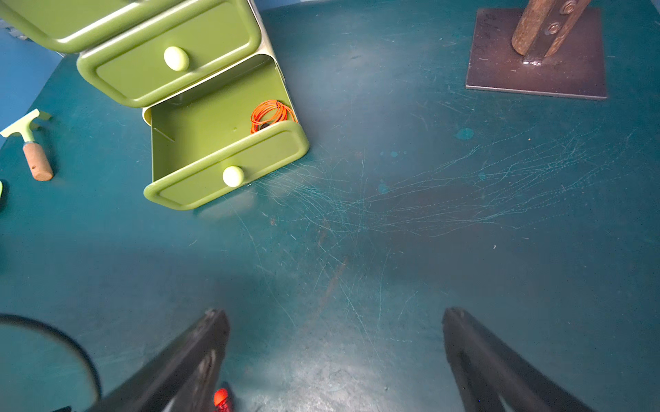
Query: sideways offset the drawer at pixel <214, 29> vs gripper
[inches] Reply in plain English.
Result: The left/right gap between the gripper fingers and the drawer at pixel <214, 29> measures 5.2 inches left.
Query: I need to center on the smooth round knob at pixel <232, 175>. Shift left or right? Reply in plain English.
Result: Relative to the end effector, the smooth round knob at pixel <232, 175> falls on the left.
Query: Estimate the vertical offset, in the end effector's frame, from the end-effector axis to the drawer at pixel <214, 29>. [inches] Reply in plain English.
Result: The up/down move of the end effector in its own frame that lines it up with the drawer at pixel <214, 29> is 5.1 inches up.
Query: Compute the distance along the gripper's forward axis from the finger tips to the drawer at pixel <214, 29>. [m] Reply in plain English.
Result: In the pointing direction, the distance still to close between the jaws and the drawer at pixel <214, 29> is 0.249 metres.
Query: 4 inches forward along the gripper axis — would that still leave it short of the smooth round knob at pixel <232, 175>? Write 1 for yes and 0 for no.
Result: 1
